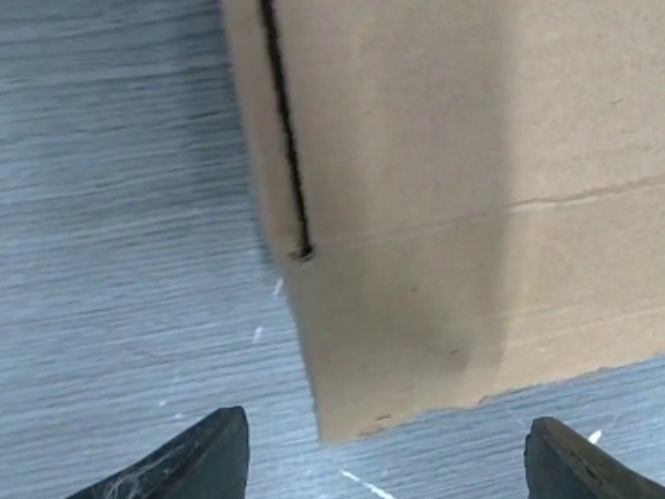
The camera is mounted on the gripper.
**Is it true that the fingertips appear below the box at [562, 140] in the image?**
Yes.

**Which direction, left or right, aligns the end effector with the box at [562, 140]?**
Right.

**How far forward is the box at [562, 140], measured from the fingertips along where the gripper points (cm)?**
Roughly 2.9 cm.

